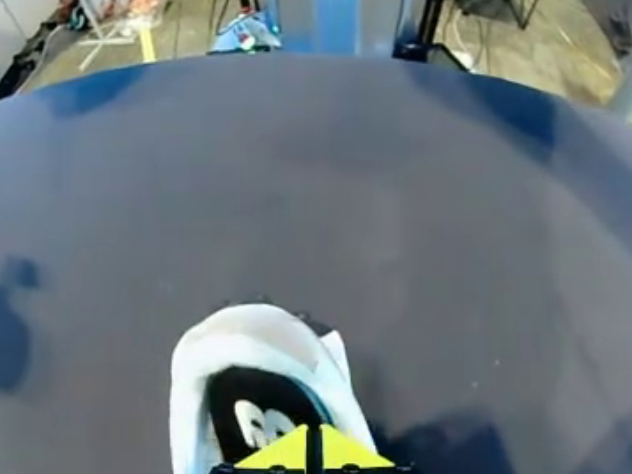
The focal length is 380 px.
**Question:** What's the depth of the point at (342, 255) in this frame? Reply in plain English.
**Answer:** Roughly 25.8 centimetres from the viewpoint.

**Question:** Which is at a greater distance from the camera, the point at (507, 174) or the point at (252, 34)? Reply in plain English.
**Answer:** The point at (252, 34) is further away.

**Question:** Report the depth value at the point at (519, 160). Reply in plain English.
**Answer:** Roughly 29.2 centimetres.

